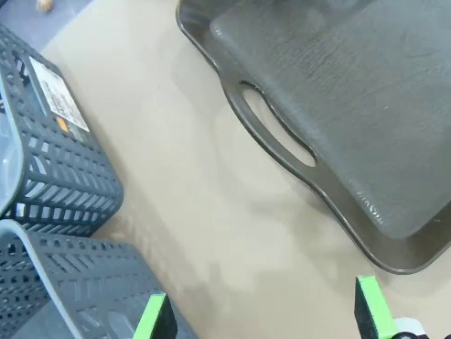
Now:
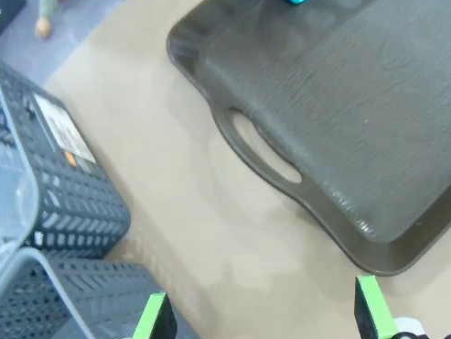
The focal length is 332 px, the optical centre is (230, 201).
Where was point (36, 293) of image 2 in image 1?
[14, 271]
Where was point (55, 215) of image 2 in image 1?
[40, 185]
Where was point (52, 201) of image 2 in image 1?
[38, 168]
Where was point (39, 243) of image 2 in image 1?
[21, 215]
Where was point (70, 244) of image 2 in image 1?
[55, 218]
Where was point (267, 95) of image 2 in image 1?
[282, 72]
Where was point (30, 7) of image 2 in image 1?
out of view
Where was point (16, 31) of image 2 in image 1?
[17, 5]
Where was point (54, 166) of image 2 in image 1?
[44, 131]
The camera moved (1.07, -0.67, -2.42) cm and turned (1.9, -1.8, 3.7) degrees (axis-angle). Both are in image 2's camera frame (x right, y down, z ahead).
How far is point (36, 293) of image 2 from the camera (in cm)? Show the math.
Match in image 1: (14, 271)
Lens distortion: too large to triangulate
Depth ≈ 22.2 cm
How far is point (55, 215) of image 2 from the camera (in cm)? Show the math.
Match in image 1: (40, 185)
Lens distortion: too large to triangulate
Depth ≈ 19.8 cm
